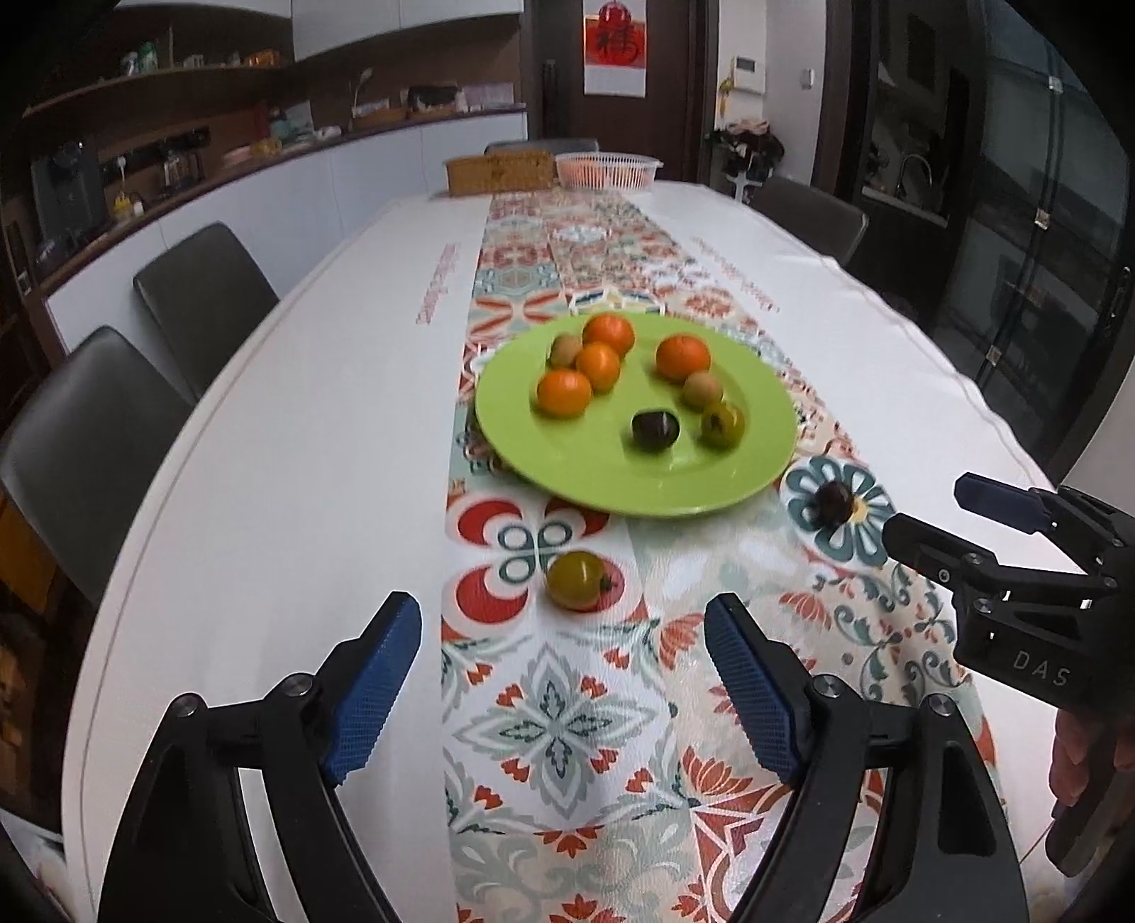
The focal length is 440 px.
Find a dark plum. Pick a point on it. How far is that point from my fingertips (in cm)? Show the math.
Where the fingertips would meet: pixel (562, 596), depth ≈ 13.1 cm
Dark plum: pixel (653, 427), depth ≈ 25.6 cm
Forward = object depth - fingertip depth = 25.6 - 13.1 = 12.5 cm
Right of the fingertips ≈ 5.5 cm
Down from the fingertips ≈ -6.8 cm
Total distance = sqrt(forward^2 + right^2 + down^2) = sqrt(12.5^2 + 5.5^2 + (-6.8)^2) = 15.3 cm
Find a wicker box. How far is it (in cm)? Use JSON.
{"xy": [500, 172], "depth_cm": 84.3}
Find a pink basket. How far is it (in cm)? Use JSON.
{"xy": [607, 170], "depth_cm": 84.3}
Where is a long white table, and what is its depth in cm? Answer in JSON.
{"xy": [298, 441], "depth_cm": 29.5}
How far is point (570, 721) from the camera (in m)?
0.17
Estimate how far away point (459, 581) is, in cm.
21.7
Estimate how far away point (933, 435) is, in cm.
29.2
